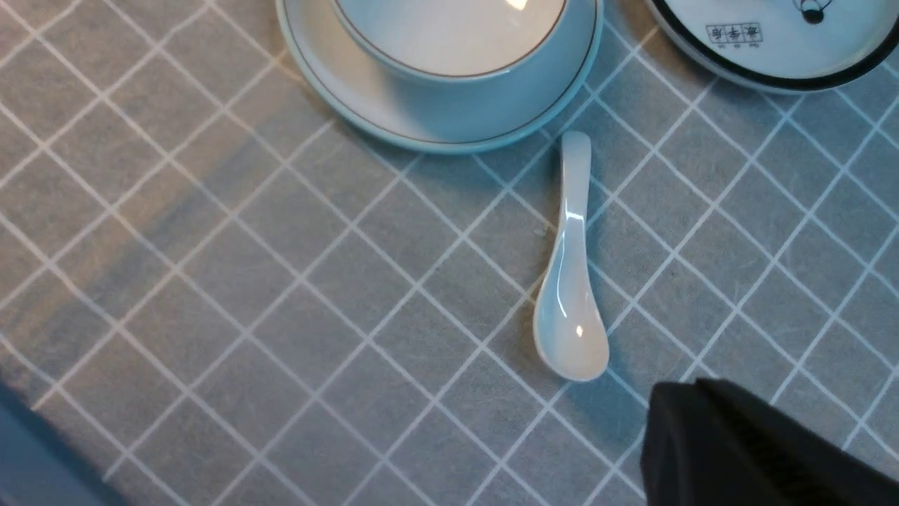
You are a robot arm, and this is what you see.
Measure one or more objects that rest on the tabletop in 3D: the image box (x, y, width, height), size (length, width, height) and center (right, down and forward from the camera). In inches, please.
1. white ceramic spoon: [533, 132, 76, 250], [5.4, 1.4, 1.0], [2.6, 0.0, 13.6] in

